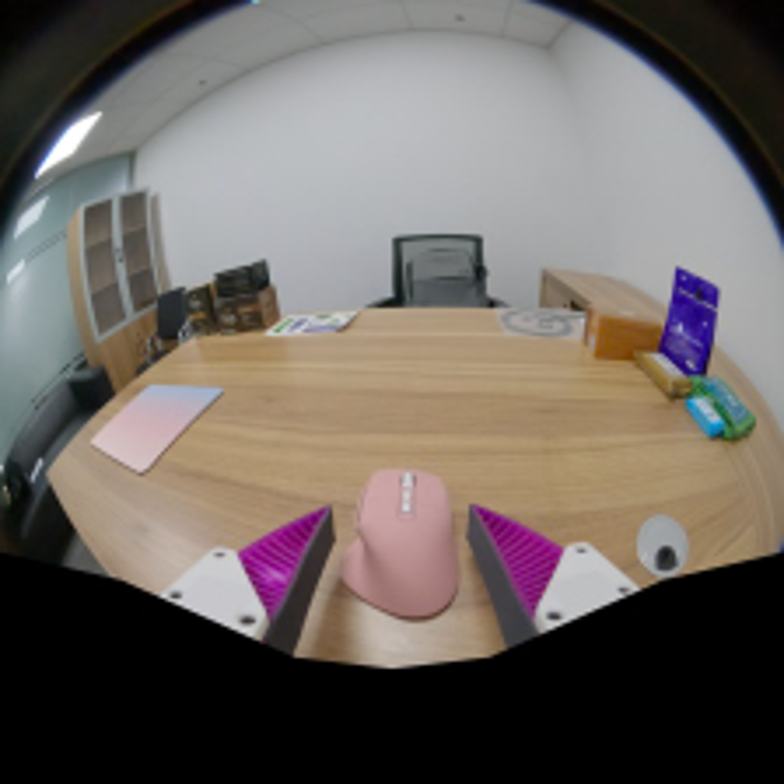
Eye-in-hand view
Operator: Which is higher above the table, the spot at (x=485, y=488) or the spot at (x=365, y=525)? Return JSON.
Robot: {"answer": "spot at (x=365, y=525)"}
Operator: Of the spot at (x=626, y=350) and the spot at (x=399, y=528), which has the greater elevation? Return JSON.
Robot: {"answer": "spot at (x=399, y=528)"}
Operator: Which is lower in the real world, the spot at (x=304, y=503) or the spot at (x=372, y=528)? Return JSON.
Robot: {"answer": "spot at (x=304, y=503)"}
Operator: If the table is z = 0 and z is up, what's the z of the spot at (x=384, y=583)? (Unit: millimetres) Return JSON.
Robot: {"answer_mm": 22}
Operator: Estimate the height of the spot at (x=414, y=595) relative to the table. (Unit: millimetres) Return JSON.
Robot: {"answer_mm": 19}
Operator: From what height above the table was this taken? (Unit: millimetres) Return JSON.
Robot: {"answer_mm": 207}
